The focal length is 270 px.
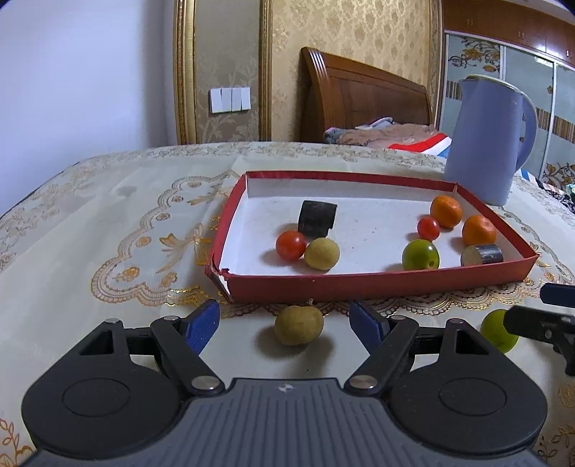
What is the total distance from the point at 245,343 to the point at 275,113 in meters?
1.11

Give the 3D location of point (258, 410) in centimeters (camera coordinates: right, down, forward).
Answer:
(-0.6, 3.8, 5.1)

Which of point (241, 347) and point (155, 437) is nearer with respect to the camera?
point (155, 437)

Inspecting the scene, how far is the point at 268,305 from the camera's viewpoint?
189mm

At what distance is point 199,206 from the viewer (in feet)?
1.06

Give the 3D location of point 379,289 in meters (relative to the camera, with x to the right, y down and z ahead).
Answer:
(0.068, 0.036, 0.184)

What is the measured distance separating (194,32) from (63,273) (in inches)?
33.59

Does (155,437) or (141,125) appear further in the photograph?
(141,125)

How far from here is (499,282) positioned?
20.0cm

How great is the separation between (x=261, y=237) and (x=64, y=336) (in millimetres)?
203

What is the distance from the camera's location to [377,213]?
0.32 m

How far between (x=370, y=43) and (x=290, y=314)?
73.66 inches

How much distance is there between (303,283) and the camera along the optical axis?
6.78 inches

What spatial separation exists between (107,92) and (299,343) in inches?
35.96

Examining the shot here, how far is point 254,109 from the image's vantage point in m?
0.97

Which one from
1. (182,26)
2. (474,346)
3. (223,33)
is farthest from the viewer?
(223,33)

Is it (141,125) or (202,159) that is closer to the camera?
(202,159)

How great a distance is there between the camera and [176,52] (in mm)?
650

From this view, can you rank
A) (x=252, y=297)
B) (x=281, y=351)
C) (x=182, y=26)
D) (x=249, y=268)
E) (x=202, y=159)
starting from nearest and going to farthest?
(x=281, y=351)
(x=252, y=297)
(x=249, y=268)
(x=202, y=159)
(x=182, y=26)

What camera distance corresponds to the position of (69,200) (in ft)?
1.14

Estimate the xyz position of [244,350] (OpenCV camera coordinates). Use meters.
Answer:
(-0.025, 0.070, 0.157)

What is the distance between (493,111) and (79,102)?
1043mm

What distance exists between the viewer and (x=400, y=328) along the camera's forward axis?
88 mm
